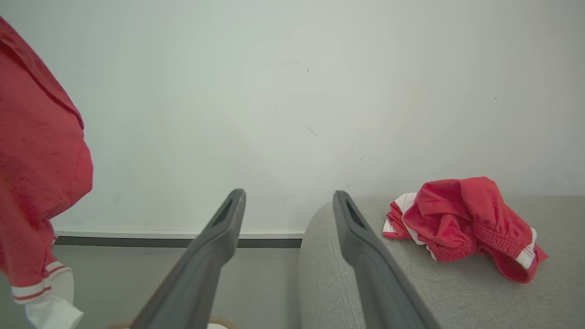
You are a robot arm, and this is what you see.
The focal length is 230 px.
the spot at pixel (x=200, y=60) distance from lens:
57.0 cm
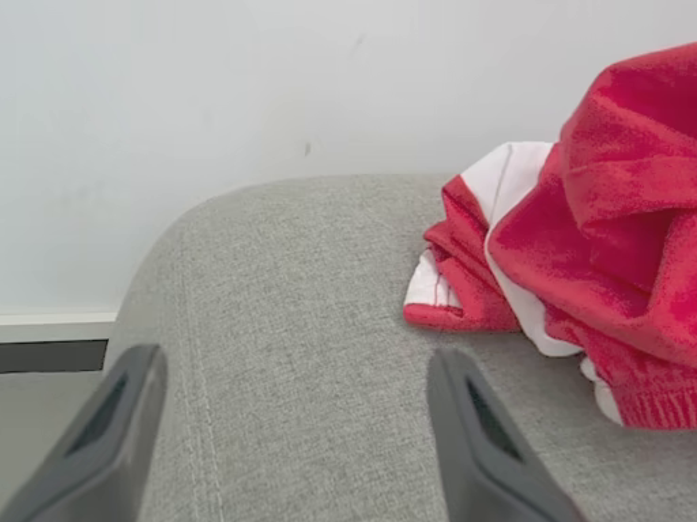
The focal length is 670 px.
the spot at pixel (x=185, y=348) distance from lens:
25.7 cm
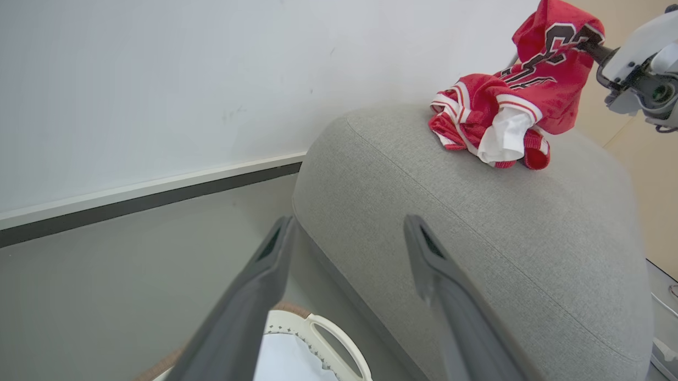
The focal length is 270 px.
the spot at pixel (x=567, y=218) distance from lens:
35.8 cm
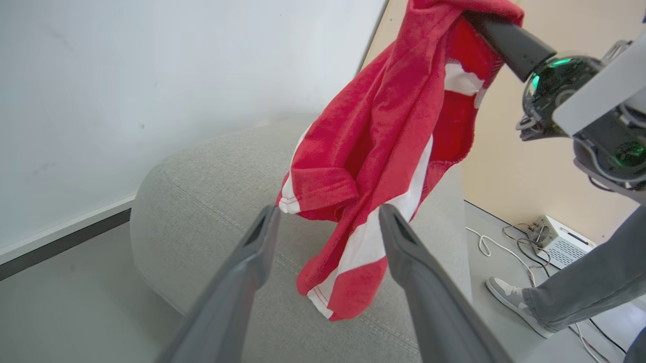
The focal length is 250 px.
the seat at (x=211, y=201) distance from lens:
34.3 cm
